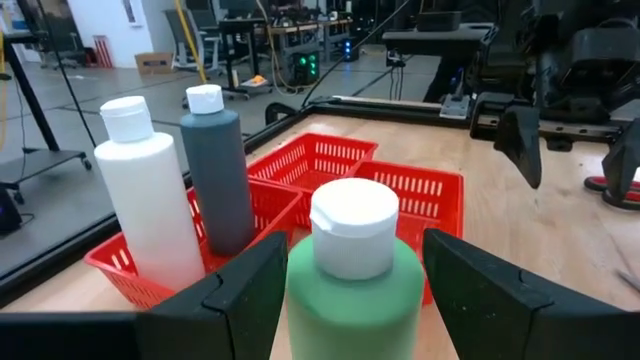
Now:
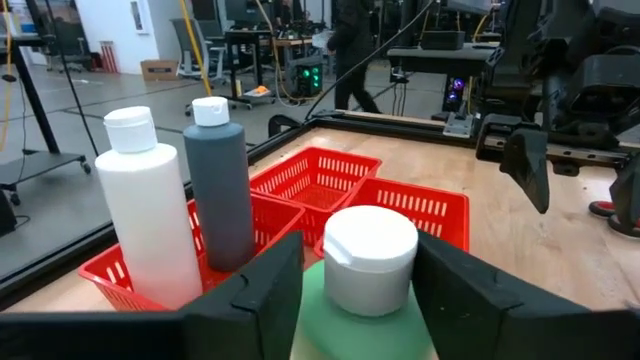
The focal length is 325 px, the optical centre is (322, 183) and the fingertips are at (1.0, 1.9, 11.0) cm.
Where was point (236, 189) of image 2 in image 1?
[233, 175]
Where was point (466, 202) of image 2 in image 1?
[461, 181]
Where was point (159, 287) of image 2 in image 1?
[164, 271]
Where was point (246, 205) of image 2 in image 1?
[244, 191]
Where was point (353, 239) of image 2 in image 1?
[337, 207]
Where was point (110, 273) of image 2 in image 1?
[115, 260]
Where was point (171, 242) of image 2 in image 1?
[172, 229]
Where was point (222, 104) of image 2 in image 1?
[216, 91]
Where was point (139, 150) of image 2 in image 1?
[135, 139]
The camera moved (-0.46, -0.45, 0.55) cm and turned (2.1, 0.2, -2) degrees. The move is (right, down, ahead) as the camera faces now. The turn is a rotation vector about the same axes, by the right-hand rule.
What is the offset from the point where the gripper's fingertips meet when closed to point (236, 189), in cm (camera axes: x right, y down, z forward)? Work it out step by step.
In image 1: (233, 175)
Lens distortion: small
With the camera's turn undone = (233, 175) rotated by (-2.1, -0.2, 2) degrees = (232, 184)
Parallax in y = 184 - 189 = -5 px, too small to triangulate
Estimated depth ≈ 26.8 cm
Right of the camera = (x - centre x) × depth / focal length = (236 - 322) × 26.8 / 325 = -7.1 cm
Down from the camera = (y - centre y) × depth / focal length = (189 - 183) × 26.8 / 325 = 0.5 cm
From the fingertips = (right, down, depth) - fingertips = (-7.1, 0.5, 26.8) - (1.0, 1.9, 11.0) = (-8.1, -1.4, 15.8) cm
Is that point where the fingertips would close? no
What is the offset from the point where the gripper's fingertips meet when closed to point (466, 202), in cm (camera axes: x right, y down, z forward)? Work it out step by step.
In image 1: (461, 181)
Lens distortion: small
With the camera's turn undone = (461, 181) rotated by (-2.1, -0.2, 2) degrees = (460, 198)
Parallax in x = 460 - 466 = -6 px, too small to triangulate
Estimated depth ≈ 31.4 cm
Right of the camera = (x - centre x) × depth / focal length = (466 - 322) × 31.4 / 325 = 13.9 cm
Down from the camera = (y - centre y) × depth / focal length = (202 - 183) × 31.4 / 325 = 1.8 cm
From the fingertips = (right, down, depth) - fingertips = (13.9, 1.8, 31.4) - (1.0, 1.9, 11.0) = (12.9, -0.1, 20.4) cm
Is that point where the fingertips would close? no
